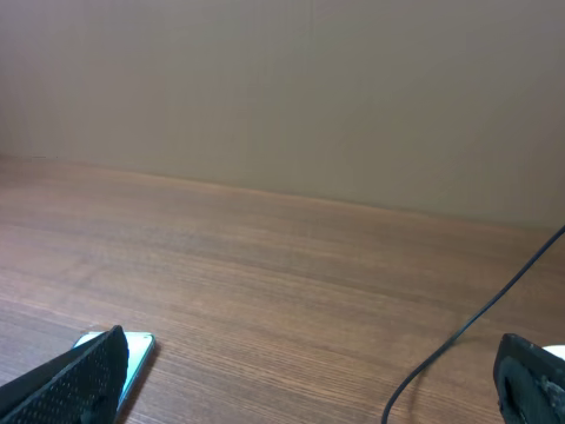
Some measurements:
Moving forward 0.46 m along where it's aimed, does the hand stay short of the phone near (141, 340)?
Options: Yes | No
No
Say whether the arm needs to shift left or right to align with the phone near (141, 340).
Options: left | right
left
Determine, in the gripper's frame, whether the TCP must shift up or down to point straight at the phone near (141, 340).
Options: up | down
down
